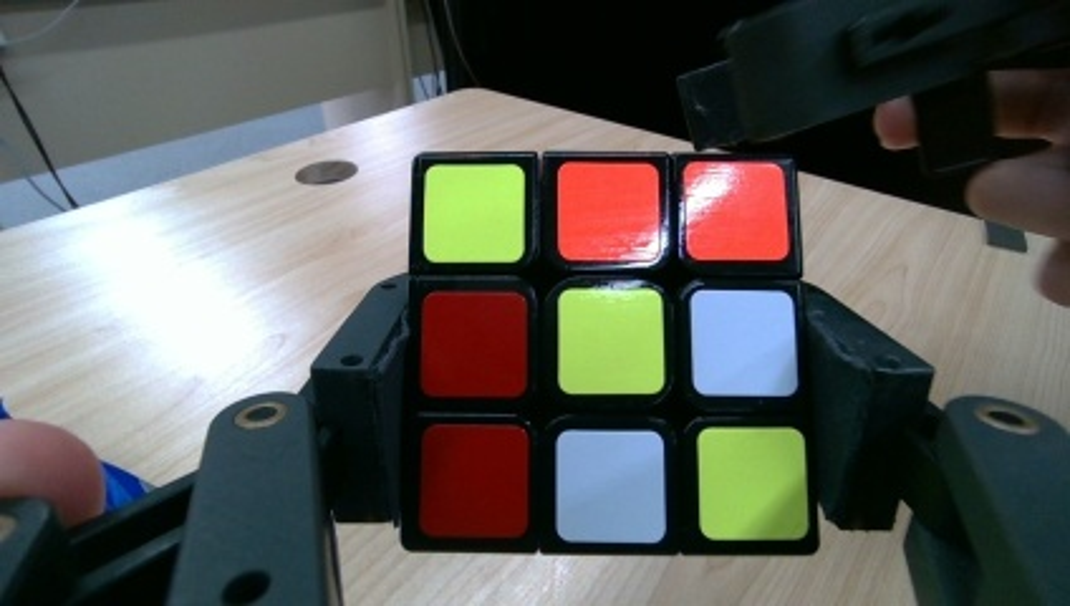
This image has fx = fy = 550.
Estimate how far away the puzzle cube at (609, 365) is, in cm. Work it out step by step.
True size ≈ 6.0 cm
Endpoints: (609, 155), (609, 549)
Size in the image = 549 - 155 = 394 px
Depth = focal length × true size / size in the image = 550 × 6.0 / 394 = 8.4 cm
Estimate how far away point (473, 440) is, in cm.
8.2
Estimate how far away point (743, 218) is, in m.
0.084
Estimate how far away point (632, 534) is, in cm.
8.0
